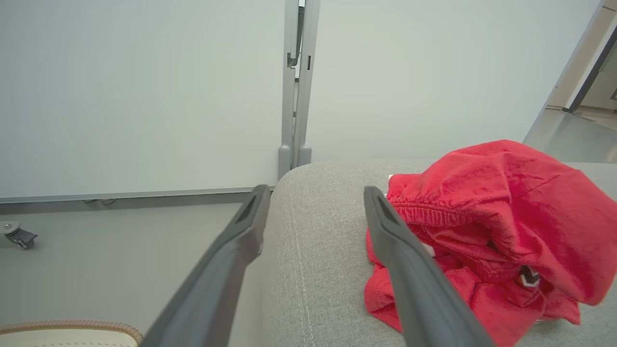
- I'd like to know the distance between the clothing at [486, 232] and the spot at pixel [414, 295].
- Approx. 161 millimeters
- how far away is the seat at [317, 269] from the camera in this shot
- Approx. 262 millimeters
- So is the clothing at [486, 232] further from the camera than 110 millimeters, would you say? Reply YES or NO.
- YES
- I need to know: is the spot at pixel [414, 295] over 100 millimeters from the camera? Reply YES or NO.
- NO
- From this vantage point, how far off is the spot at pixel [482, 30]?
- Approx. 673 millimeters
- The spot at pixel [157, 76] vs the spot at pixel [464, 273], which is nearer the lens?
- The spot at pixel [464, 273]
